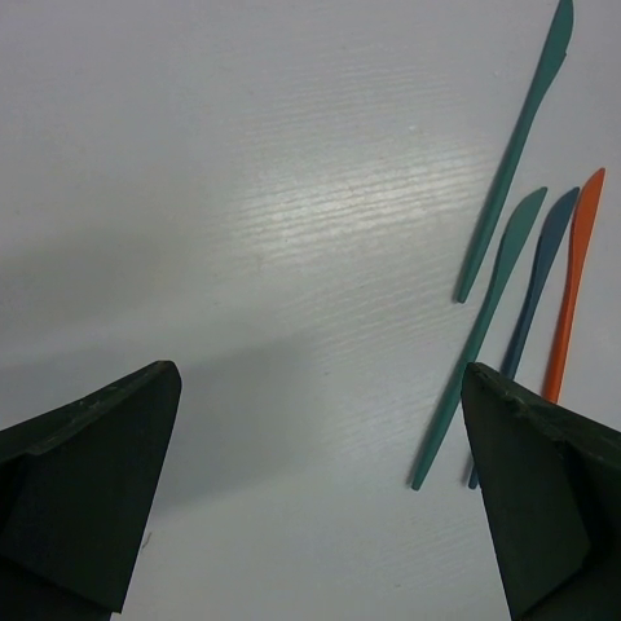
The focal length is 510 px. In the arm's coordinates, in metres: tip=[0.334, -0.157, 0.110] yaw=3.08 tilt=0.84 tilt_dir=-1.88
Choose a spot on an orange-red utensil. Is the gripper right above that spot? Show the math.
Orange-red utensil: at (590, 194)
Spot straight below the gripper: (267, 334)
Offset right in the picture ≈ 0.192 m
Offset up in the picture ≈ 0.077 m
Picture right, in the arm's axes = (cos(yaw), sin(yaw)) = (cos(3.08), sin(3.08)) = (-0.998, 0.062)
Picture up, in the arm's axes = (-sin(yaw), cos(yaw)) = (-0.062, -0.998)
Move = offset right * picture right + offset up * picture up = 0.192 * (-0.998, 0.062) + 0.077 * (-0.062, -0.998) = (-0.196, -0.065) m
Goal = tip + move = (0.334, -0.157) + (-0.196, -0.065) = (0.138, -0.222) m
Distance to move = sqrt((-0.196)^2 + (-0.065)^2) = 0.206 m
Lined up (within 0.02 m)? 0.206 >= 0.02, so no
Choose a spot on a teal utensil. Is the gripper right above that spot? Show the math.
Teal utensil: at (522, 220)
Spot straight below the gripper: (267, 334)
Offset right in the picture ≈ 0.146 m
Offset up in the picture ≈ 0.060 m
Picture right, in the arm's axes = (cos(yaw), sin(yaw)) = (cos(3.08), sin(3.08)) = (-0.998, 0.062)
Picture up, in the arm's axes = (-sin(yaw), cos(yaw)) = (-0.062, -0.998)
Move = offset right * picture right + offset up * picture up = 0.146 * (-0.998, 0.062) + 0.060 * (-0.062, -0.998) = (-0.149, -0.051) m
Goal = tip + move = (0.334, -0.157) + (-0.149, -0.051) = (0.185, -0.208) m
Distance to move = sqrt((-0.149)^2 + (-0.051)^2) = 0.157 m
Lined up (within 0.02 m)? 0.157 >= 0.02, so no
